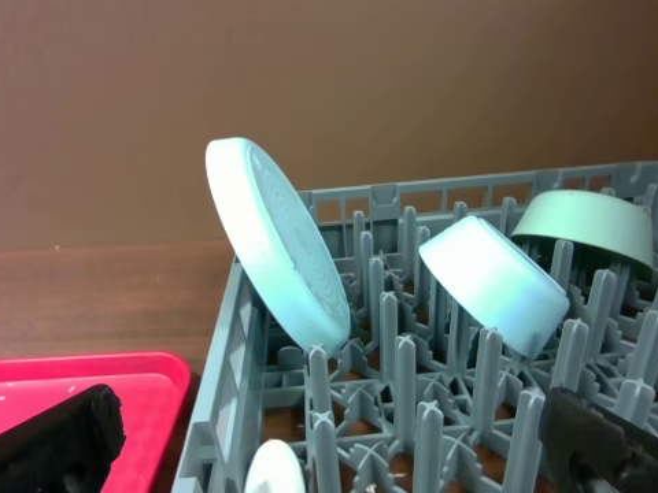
The point at (173, 66) lies at roughly 54.5 cm from the camera.
Measured from the camera, the point at (350, 452) is 27.7 cm away.
Of the point at (388, 269) and the point at (416, 315), the lower depth value goes to the point at (416, 315).
The point at (566, 206) has a depth from the camera of 37.7 cm.
The camera sees the point at (173, 238) at a depth of 64.5 cm.
The camera's distance to the point at (368, 132) comes out to 57.4 cm.
The estimated distance from the point at (388, 269) to the point at (368, 132) is 18.9 cm.
